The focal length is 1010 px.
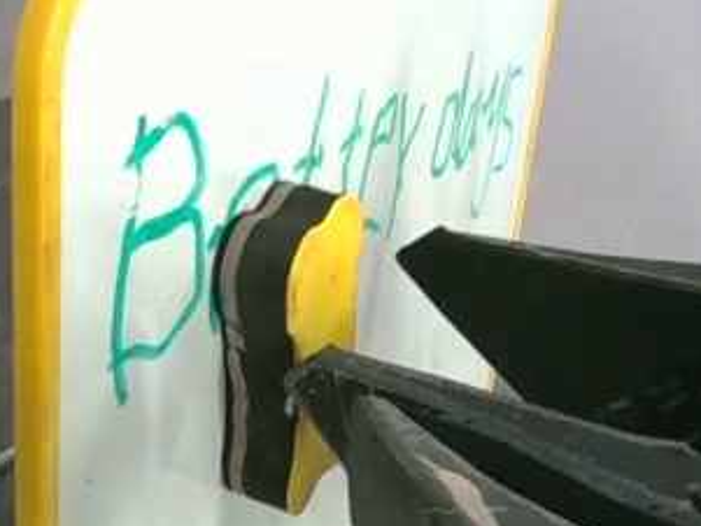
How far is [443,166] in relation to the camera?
34.7cm

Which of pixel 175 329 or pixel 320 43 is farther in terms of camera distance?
pixel 320 43

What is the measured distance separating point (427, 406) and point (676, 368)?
0.239ft

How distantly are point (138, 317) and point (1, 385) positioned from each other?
195 mm

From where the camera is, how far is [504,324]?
0.244 metres

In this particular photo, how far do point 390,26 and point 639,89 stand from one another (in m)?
0.482

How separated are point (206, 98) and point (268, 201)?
1.40 inches

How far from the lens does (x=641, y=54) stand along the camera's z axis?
2.332 feet

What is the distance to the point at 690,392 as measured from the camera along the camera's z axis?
0.765 ft

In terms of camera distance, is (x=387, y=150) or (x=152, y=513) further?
(x=387, y=150)

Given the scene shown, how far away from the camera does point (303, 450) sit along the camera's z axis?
0.226 meters

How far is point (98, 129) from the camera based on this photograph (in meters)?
0.156

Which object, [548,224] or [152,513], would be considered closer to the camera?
[152,513]

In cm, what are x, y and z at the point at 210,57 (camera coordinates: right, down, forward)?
(-2.6, -3.8, 18.5)

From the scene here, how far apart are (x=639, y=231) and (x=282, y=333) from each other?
1.874ft

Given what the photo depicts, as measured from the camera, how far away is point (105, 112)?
15.7 cm

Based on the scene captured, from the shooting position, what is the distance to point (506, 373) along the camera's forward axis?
0.817ft

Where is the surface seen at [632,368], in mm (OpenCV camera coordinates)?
(61, 24, 236)

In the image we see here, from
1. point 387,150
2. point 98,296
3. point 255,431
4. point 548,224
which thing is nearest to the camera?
point 98,296

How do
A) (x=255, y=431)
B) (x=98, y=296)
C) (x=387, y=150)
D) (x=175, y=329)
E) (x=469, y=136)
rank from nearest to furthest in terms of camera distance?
(x=98, y=296), (x=175, y=329), (x=255, y=431), (x=387, y=150), (x=469, y=136)

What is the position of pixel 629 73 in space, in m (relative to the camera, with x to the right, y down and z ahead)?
(0.180, -0.126, 0.716)

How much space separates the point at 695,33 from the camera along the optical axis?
697mm

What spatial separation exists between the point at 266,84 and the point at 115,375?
0.232 feet
